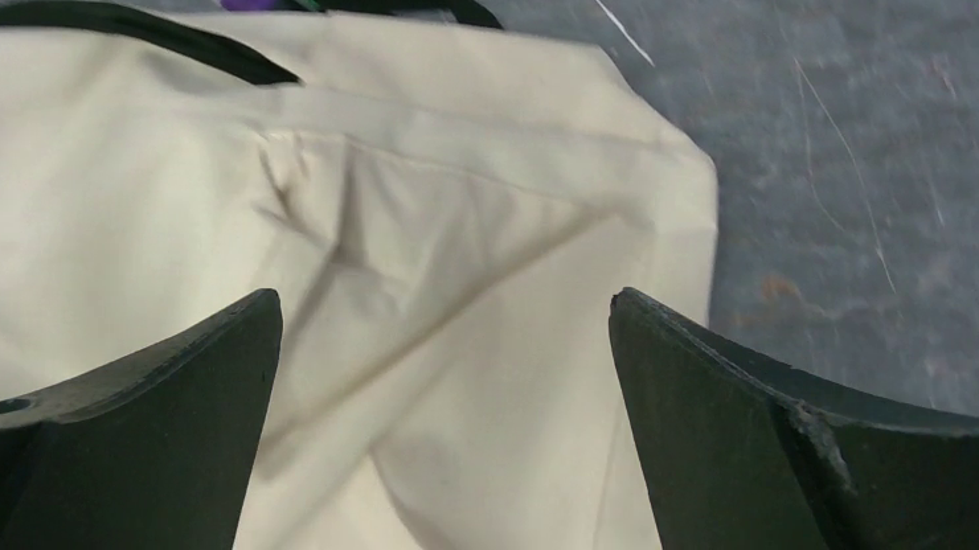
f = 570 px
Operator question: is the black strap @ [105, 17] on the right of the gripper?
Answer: nope
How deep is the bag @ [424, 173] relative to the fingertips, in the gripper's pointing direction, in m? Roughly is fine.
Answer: Looks like 0.09 meters.
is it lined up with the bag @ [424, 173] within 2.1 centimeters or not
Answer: nope
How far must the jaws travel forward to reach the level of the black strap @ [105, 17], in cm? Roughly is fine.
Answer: I'd say 14 centimeters.
